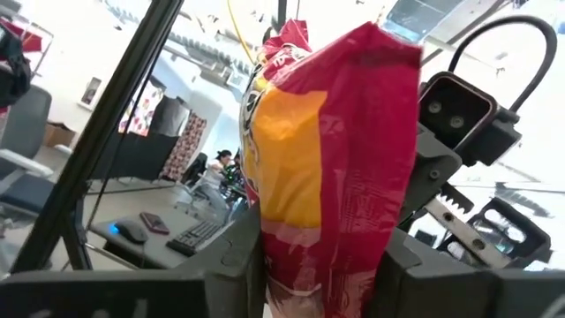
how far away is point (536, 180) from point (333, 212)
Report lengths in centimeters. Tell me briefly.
The actual distance between point (333, 212) and point (536, 180) is close to 455.5 centimetres.
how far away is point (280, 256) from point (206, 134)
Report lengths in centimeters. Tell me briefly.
The actual distance between point (206, 134) and point (280, 256) is close to 556.0 centimetres.
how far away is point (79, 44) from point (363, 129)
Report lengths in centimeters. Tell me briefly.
The actual distance between point (363, 129) and point (79, 44) is close to 526.8 centimetres.
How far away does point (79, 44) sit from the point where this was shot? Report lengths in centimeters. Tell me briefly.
From where the picture was taken, point (79, 44) is about 411.1 centimetres away.
